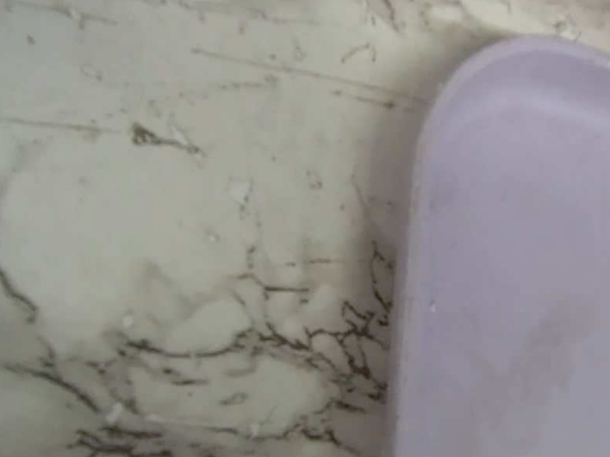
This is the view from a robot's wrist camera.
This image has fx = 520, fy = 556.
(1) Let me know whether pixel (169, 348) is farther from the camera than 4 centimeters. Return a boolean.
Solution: True
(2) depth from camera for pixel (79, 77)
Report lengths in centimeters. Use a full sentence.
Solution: From where the picture was taken, pixel (79, 77) is about 10.2 centimeters away.
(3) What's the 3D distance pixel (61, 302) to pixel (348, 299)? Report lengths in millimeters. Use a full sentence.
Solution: A string stretched from pixel (61, 302) to pixel (348, 299) would measure 49 millimeters.
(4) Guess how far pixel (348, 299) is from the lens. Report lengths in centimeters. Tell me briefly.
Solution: Looking through the camera, pixel (348, 299) is about 10.1 centimeters away.
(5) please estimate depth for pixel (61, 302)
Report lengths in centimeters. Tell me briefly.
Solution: Measured from the camera, pixel (61, 302) is 9.3 centimeters away.
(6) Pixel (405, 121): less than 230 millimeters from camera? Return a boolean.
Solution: True
